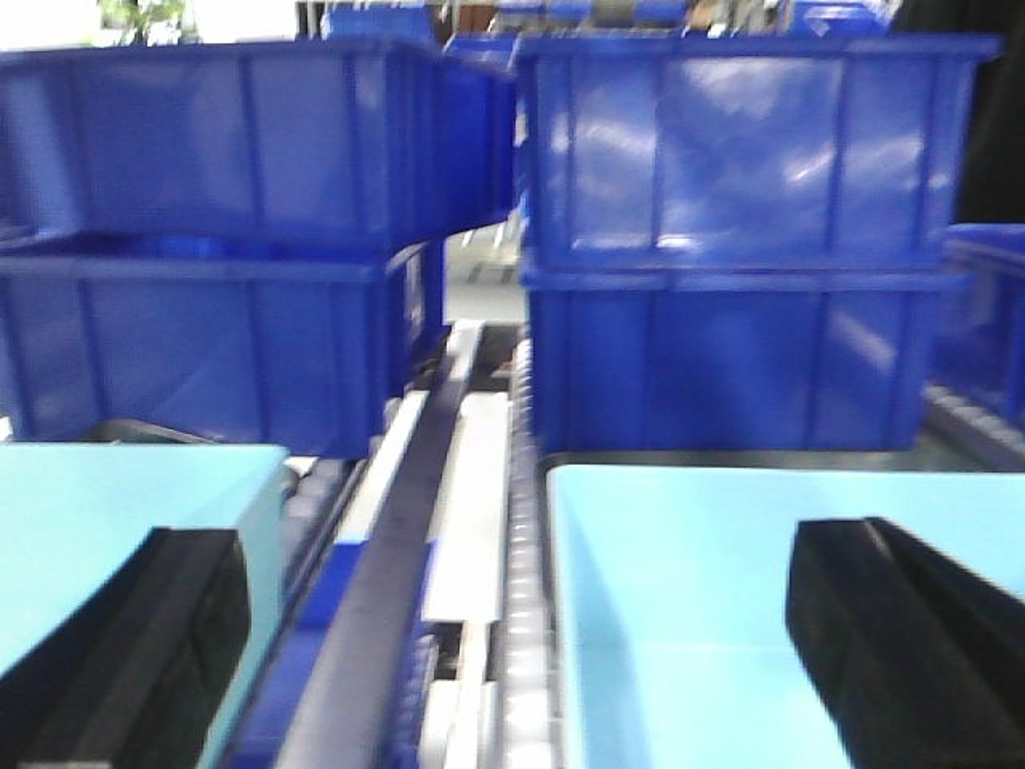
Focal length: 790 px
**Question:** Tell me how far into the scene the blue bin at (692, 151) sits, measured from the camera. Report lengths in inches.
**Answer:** 24.0 inches

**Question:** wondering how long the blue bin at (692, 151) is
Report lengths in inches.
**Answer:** 12.8 inches

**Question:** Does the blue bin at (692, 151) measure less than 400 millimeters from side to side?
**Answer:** yes

